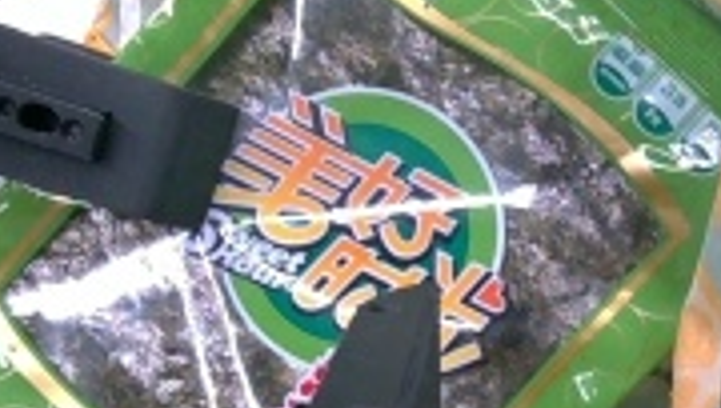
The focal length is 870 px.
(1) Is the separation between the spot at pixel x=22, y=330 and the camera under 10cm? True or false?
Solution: False.
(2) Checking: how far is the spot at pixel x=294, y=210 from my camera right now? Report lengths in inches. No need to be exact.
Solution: 6in.
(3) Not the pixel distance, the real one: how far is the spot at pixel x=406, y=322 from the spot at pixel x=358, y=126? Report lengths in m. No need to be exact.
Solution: 0.07m.
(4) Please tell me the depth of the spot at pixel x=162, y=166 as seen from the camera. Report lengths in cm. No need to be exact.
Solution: 15cm.
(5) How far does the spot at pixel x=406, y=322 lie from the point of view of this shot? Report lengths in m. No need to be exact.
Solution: 0.09m.
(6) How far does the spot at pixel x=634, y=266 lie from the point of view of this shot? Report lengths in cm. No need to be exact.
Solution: 15cm.
